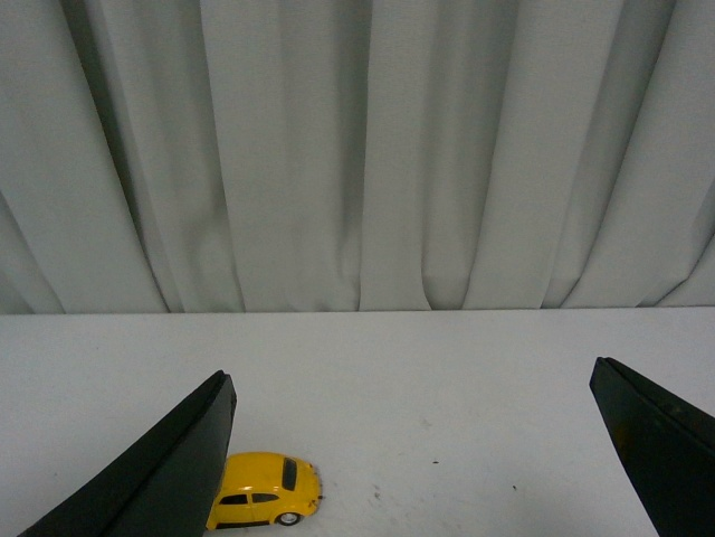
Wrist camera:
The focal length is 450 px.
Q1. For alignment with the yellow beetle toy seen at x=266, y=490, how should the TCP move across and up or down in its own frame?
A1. left 71 millimeters, then down 209 millimeters

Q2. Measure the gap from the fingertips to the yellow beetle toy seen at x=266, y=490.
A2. 247 millimeters

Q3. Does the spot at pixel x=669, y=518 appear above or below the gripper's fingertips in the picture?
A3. below

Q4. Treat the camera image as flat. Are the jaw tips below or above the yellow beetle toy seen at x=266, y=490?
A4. above

